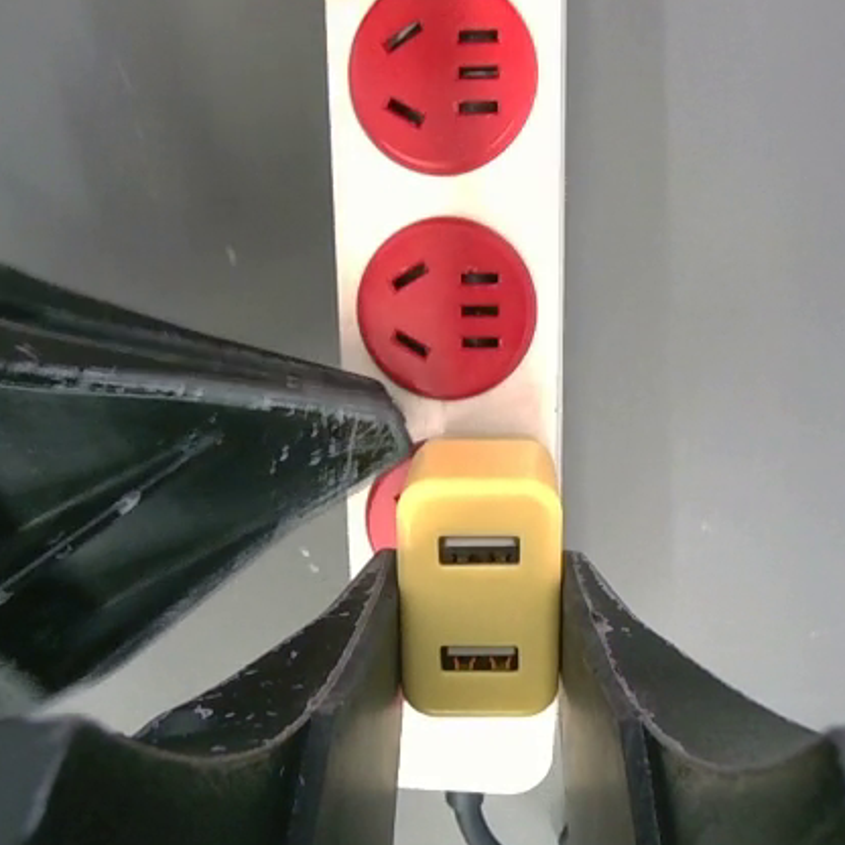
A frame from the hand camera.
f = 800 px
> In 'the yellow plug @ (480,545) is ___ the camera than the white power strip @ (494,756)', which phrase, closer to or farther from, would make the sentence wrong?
farther from
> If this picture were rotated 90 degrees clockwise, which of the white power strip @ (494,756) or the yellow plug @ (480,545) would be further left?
the white power strip
